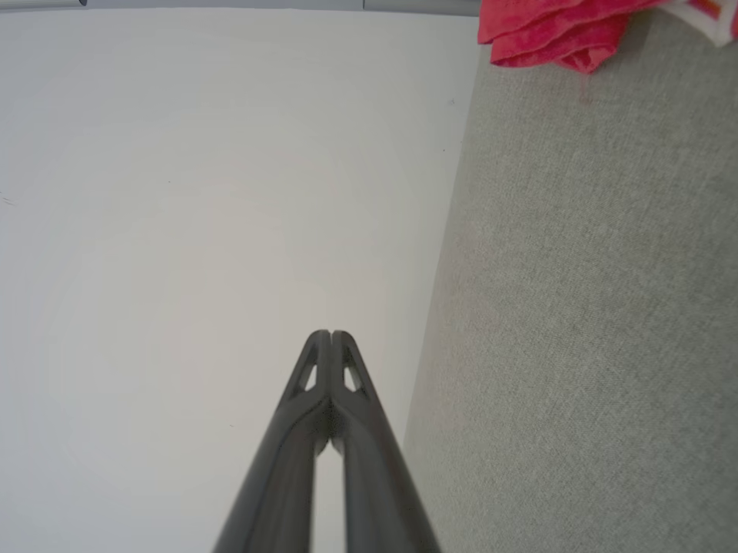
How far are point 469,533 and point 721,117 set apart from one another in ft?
1.068

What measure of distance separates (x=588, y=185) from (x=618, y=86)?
0.043 metres

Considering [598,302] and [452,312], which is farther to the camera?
[452,312]

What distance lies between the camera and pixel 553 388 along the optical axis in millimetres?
215

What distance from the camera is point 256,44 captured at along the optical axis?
45.3 cm

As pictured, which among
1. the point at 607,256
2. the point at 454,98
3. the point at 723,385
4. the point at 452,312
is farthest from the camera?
the point at 454,98

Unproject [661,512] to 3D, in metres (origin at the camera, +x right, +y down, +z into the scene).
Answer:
(0.110, 0.089, 0.151)

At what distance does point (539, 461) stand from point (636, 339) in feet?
0.336

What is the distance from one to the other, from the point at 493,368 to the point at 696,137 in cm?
18.2

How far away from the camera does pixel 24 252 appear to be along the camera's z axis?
458 mm

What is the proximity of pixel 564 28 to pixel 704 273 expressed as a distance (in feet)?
0.353

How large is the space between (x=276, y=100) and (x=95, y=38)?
0.747ft

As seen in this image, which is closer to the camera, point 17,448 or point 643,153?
point 643,153

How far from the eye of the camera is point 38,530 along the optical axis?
2.007 feet

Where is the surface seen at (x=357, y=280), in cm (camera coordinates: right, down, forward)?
(-1.7, 0.6, 55.9)

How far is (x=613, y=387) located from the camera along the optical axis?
17.4 centimetres

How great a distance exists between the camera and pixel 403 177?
53.0 cm

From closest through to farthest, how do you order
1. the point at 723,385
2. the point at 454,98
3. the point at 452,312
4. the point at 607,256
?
the point at 723,385 → the point at 607,256 → the point at 452,312 → the point at 454,98

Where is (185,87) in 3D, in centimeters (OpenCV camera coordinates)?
(-22.7, -23.7, 44.6)

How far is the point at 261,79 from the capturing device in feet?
1.521

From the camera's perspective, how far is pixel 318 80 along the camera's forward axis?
1.554 feet

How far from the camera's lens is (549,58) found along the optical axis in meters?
0.181

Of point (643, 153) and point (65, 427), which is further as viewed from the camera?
point (65, 427)
